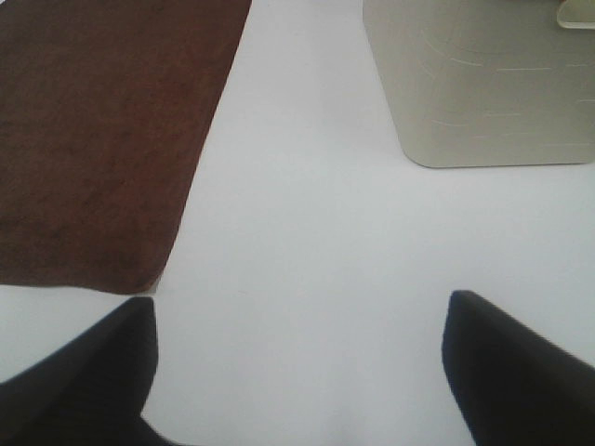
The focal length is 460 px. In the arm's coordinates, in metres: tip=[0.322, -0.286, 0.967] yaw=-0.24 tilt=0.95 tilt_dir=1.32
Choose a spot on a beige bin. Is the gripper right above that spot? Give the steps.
Beige bin: at (483, 84)
Going straight down, the gripper lands at: (280, 444)
Offset right in the picture ≈ 0.158 m
Offset up in the picture ≈ 0.251 m
Picture right, in the arm's axes = (cos(yaw), sin(yaw)) = (cos(-0.24), sin(-0.24)) = (0.971, -0.238)
Picture up, in the arm's axes = (-sin(yaw), cos(yaw)) = (0.238, 0.971)
Move = offset right × picture right + offset up × picture up = 0.158 × (0.971, -0.238) + 0.251 × (0.238, 0.971) = (0.213, 0.206) m
New position = tip + move = (0.322, -0.286) + (0.213, 0.206) = (0.535, -0.080) m
Length of the move = √(0.213² + 0.206²) = 0.296 m
Lined up (within 0.02 m)? 0.296 ≥ 0.02, so no
